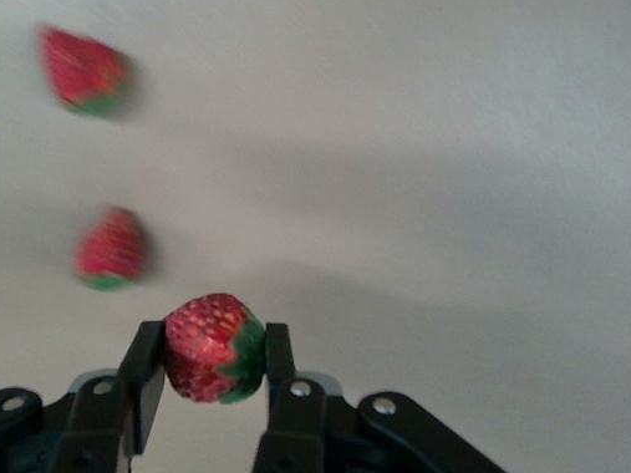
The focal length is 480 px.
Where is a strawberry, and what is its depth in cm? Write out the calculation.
Location: (213, 332)
Endpoints: (214, 294), (214, 400)
Size in the image = 400 − 294 = 106 px
Real size ≈ 3.1 cm
Depth = focal length × real size ÷ size in the image = 480 × 3.1 ÷ 106 = 14.0 cm
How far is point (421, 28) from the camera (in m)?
0.208
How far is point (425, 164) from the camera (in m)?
0.222
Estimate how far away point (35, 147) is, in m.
0.227
